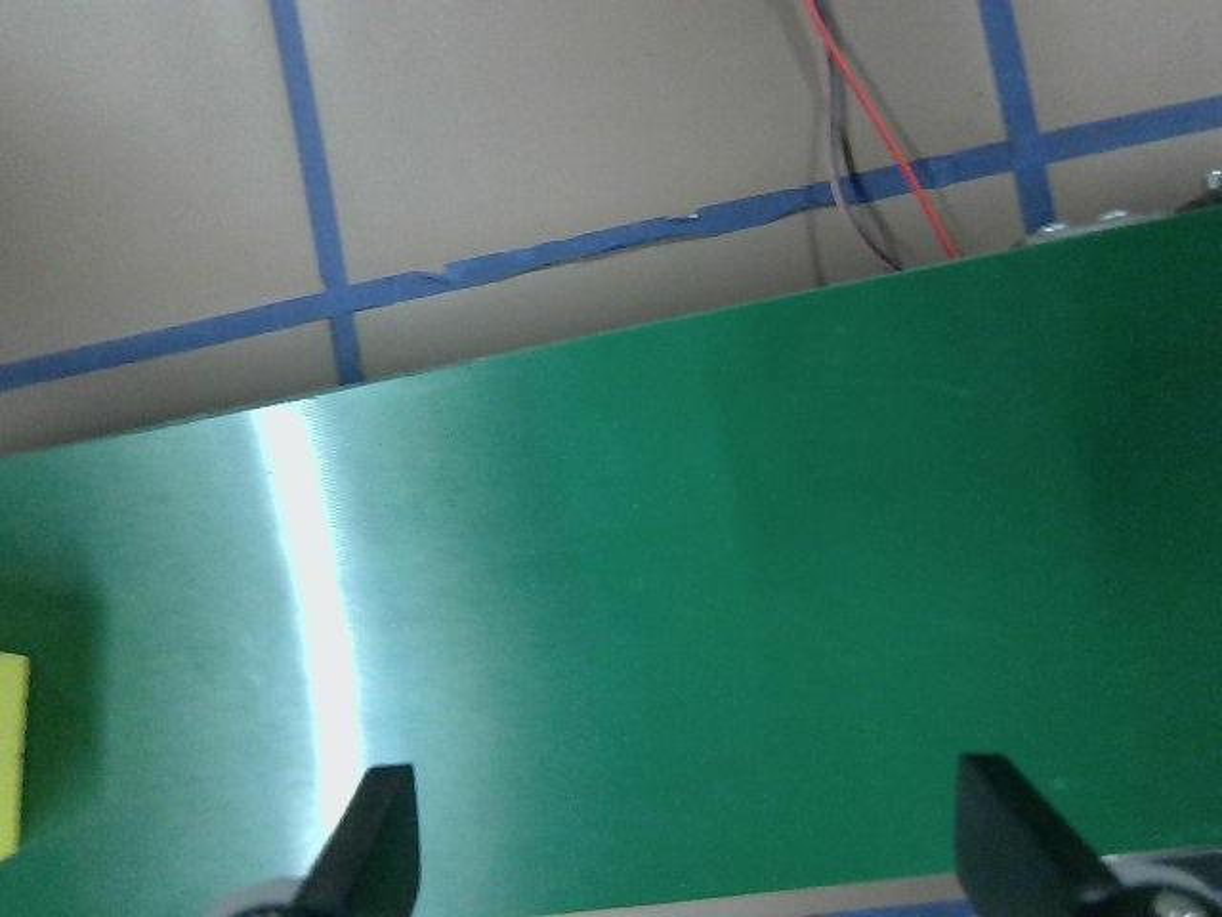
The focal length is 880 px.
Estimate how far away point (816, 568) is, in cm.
23.1
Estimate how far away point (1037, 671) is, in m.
0.221
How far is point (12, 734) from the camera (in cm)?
26.3
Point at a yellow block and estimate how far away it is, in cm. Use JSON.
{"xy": [14, 667], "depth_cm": 26.3}
